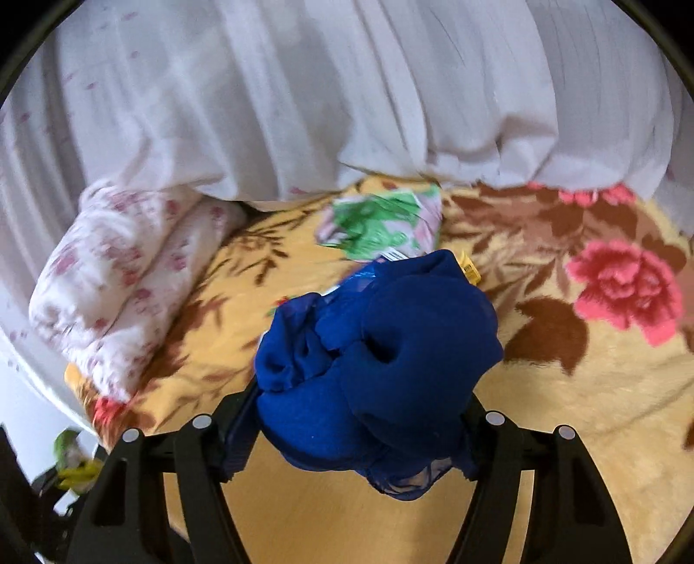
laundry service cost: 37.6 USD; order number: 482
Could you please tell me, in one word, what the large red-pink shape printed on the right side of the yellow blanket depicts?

Flower

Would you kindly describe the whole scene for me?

A black two-fingered gripper holds a bunched-up dark blue cloth above a yellow blanket patterned with brown leaves and pink flowers. Behind it lies a crumpled green and pink item, with a folded white floral fabric bundle on the left. Pale curtain-like fabric hangs across the back.

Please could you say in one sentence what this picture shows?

The picture shows a black gripper holding a crumpled blue cloth over a floral yellow blanket, with white fabric hanging behind.

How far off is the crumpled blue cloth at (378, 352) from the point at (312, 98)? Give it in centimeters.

approx. 47.5 cm

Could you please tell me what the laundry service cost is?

The laundry service cost is 37.6 USD.

